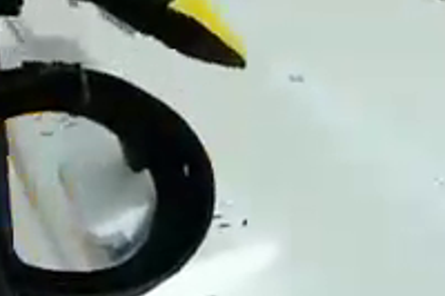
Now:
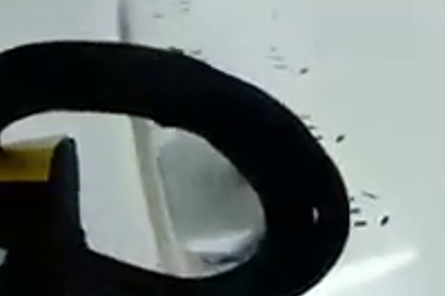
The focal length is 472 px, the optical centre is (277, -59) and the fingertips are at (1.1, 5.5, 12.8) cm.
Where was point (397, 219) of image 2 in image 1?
[253, 221]
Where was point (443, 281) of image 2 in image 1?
[316, 274]
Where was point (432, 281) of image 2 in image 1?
[304, 275]
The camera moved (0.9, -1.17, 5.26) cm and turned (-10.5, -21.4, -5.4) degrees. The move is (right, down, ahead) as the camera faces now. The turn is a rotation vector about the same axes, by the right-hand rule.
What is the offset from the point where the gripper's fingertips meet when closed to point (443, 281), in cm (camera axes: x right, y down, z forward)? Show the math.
Same point in image 1: (316, 274)
Lens distortion: too large to triangulate
Depth by eye ≈ 16.1 cm
Right of the camera ≈ 7.5 cm
Down from the camera ≈ 15.3 cm
Offset = (right, down, depth) - fingertips = (7.5, 15.3, 16.1) - (1.1, 5.5, 12.8) = (6.4, 9.8, 3.3) cm
Would the fingertips close on that exact spot? no
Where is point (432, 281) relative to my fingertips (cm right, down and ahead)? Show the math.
Same point in image 1: (304, 275)
Lens distortion: too large to triangulate
Depth by eye ≈ 16.1 cm
Right of the camera ≈ 6.9 cm
Down from the camera ≈ 15.2 cm
Offset = (right, down, depth) - fingertips = (6.9, 15.2, 16.1) - (1.1, 5.5, 12.8) = (5.8, 9.7, 3.3) cm
Would the fingertips close on that exact spot? no
